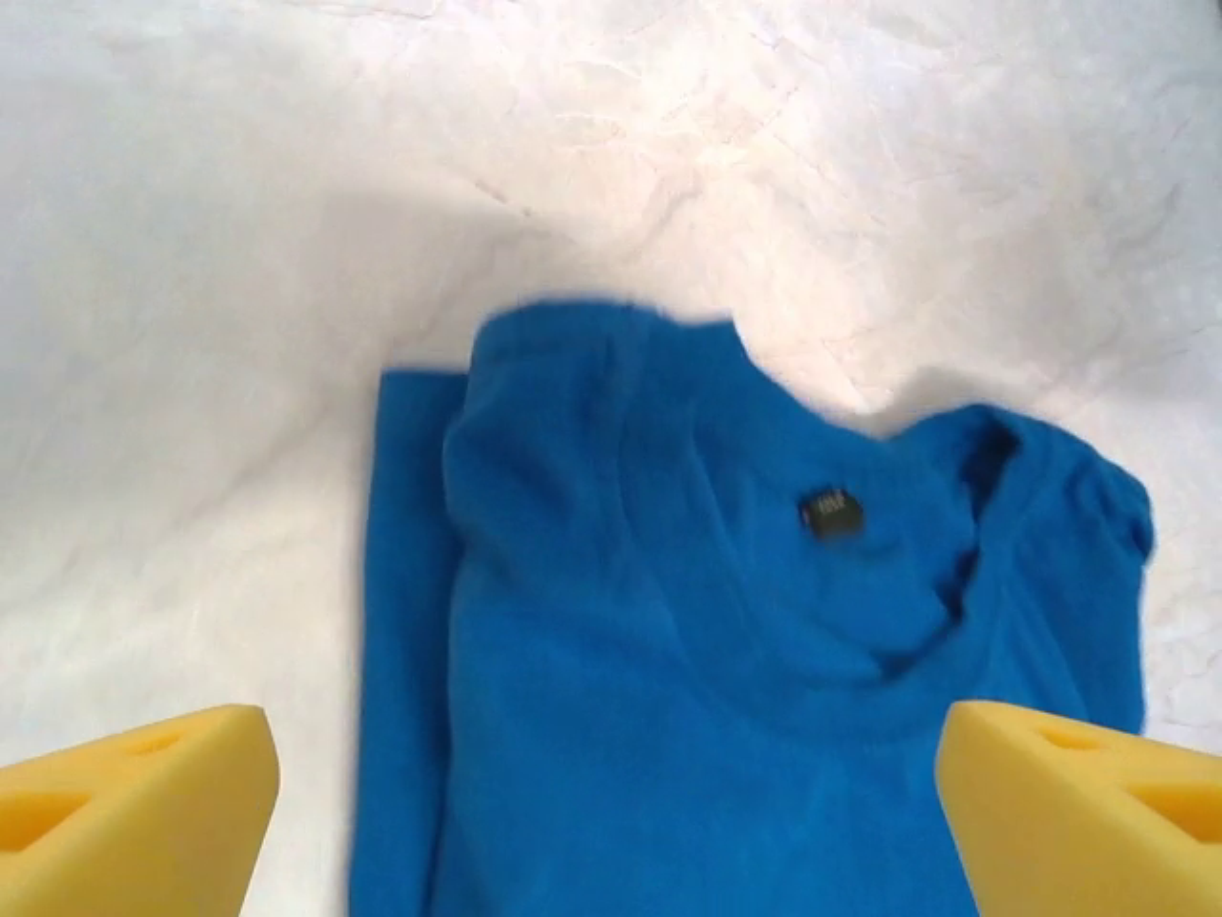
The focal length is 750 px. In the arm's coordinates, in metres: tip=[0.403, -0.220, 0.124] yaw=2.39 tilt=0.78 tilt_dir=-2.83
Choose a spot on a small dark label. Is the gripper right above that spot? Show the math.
Small dark label: at (833, 514)
Going straight down, the gripper lands at: (441, 689)
Offset right in the picture ≈ 0.105 m
Offset up in the picture ≈ 0.043 m
Picture right, in the arm's axes = (cos(yaw), sin(yaw)) = (cos(2.39), sin(2.39)) = (-0.731, 0.683)
Picture up, in the arm's axes = (-sin(yaw), cos(yaw)) = (-0.683, -0.731)
Move = offset right × picture right + offset up × picture up = 0.105 × (-0.731, 0.683) + 0.043 × (-0.683, -0.731) = (-0.106, 0.040) m
Goal = tip + move = (0.403, -0.220) + (-0.106, 0.040) = (0.297, -0.180) m
Length of the move = √((-0.106)² + 0.040²) = 0.113 m
Lined up (within 0.02 m)? 0.113 ≥ 0.02, so no
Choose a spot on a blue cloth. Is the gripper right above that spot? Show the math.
Blue cloth: at (652, 698)
Going straight down, the gripper lands at: (441, 689)
Offset right in the picture ≈ 0.047 m
Offset up in the picture ≈ -0.003 m
Picture right, in the arm's axes = (cos(yaw), sin(yaw)) = (cos(2.39), sin(2.39)) = (-0.731, 0.683)
Picture up, in the arm's axes = (-sin(yaw), cos(yaw)) = (-0.683, -0.731)
Move = offset right × picture right + offset up × picture up = 0.047 × (-0.731, 0.683) + (-0.003) × (-0.683, -0.731) = (-0.032, 0.034) m
Goal = tip + move = (0.403, -0.220) + (-0.032, 0.034) = (0.371, -0.186) m
Length of the move = √((-0.032)² + 0.034²) = 0.047 m
Lined up (within 0.02 m)? 0.047 ≥ 0.02, so no
